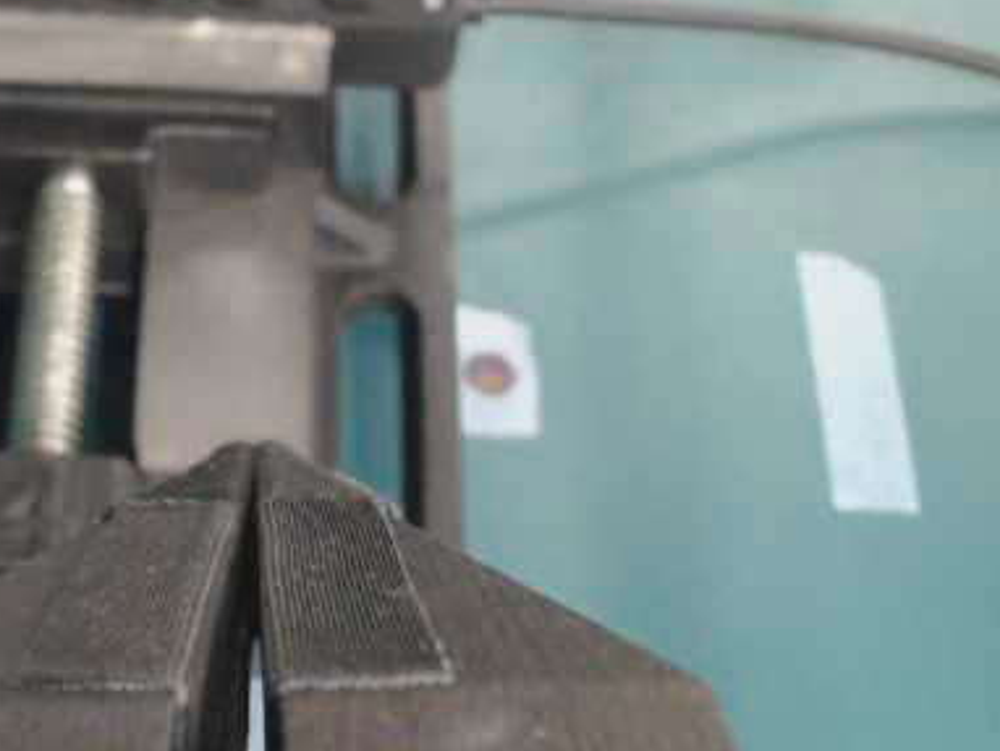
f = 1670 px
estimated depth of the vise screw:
29 cm
